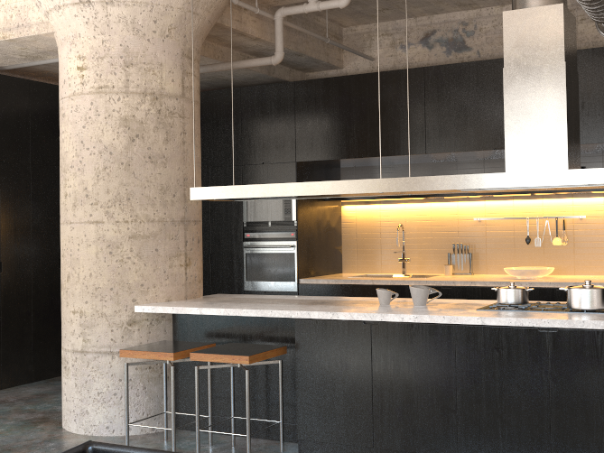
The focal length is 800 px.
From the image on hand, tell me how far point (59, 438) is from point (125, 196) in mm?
1809

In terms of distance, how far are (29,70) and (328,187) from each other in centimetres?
456

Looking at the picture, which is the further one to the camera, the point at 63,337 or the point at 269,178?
the point at 269,178

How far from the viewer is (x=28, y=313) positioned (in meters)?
8.17

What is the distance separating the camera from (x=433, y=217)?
8677 millimetres

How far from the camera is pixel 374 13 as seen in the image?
8.63 metres

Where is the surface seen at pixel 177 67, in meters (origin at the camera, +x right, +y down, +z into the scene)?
(-0.95, -1.22, 6.17)

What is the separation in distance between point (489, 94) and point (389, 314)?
3.26m

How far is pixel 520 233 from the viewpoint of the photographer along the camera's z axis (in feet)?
26.9

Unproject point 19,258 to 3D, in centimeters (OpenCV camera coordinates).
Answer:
(-275, 31, 809)

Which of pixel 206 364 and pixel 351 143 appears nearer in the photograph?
pixel 206 364

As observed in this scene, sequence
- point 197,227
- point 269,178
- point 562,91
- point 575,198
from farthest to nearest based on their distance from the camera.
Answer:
point 269,178 > point 575,198 > point 197,227 > point 562,91

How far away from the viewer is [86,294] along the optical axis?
6032 millimetres

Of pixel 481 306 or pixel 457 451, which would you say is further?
pixel 481 306

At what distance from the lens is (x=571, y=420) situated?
4.31 meters

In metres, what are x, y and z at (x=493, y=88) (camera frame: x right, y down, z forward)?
(1.78, -1.28, 7.30)

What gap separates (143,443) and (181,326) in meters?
0.87

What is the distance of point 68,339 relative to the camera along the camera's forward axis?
6169 mm

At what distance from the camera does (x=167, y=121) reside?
240 inches

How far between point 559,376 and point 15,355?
220 inches

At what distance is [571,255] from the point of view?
793 centimetres

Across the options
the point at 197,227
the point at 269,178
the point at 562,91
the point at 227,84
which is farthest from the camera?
the point at 227,84

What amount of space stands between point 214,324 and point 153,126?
1.53 metres
